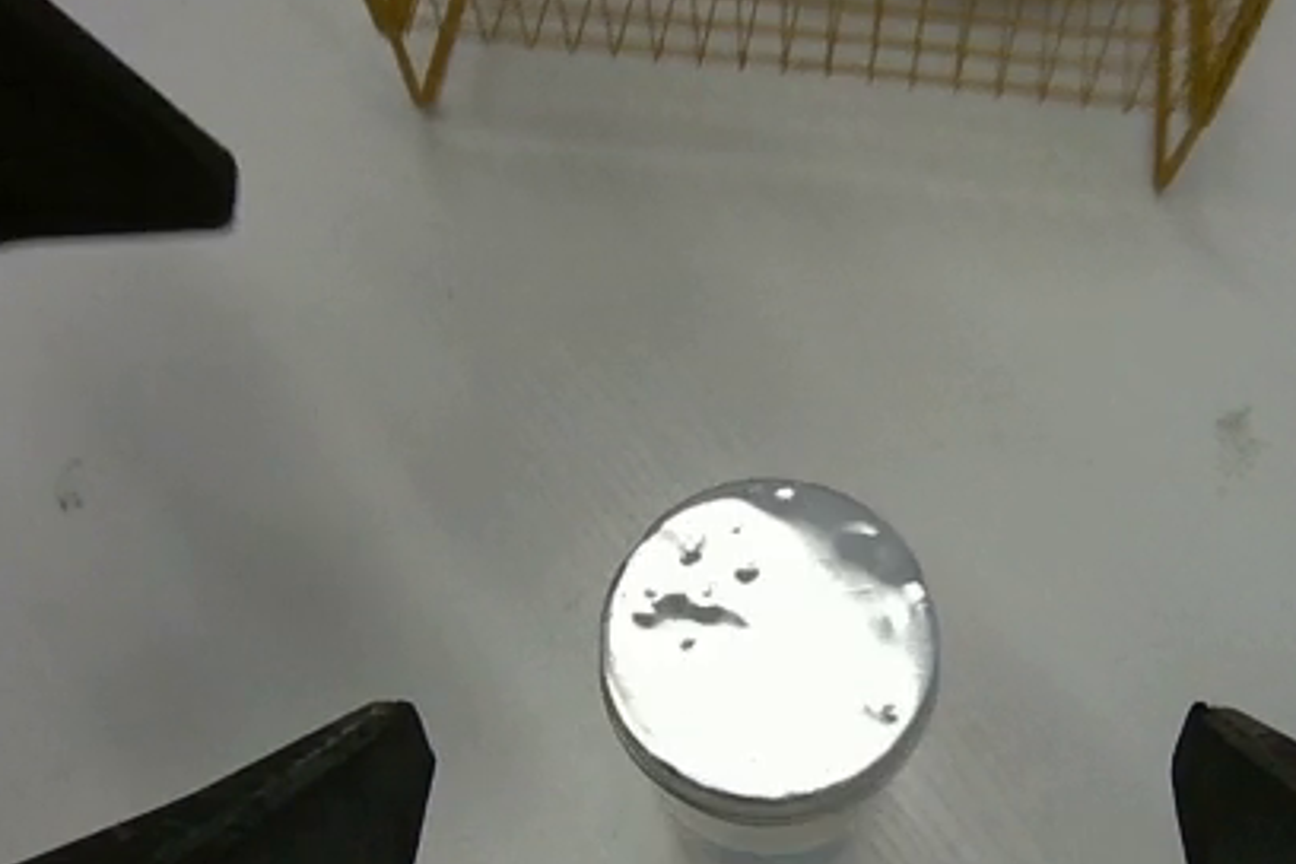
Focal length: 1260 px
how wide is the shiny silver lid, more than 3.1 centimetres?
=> yes
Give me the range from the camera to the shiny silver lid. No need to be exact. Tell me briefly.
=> That's 21 centimetres.
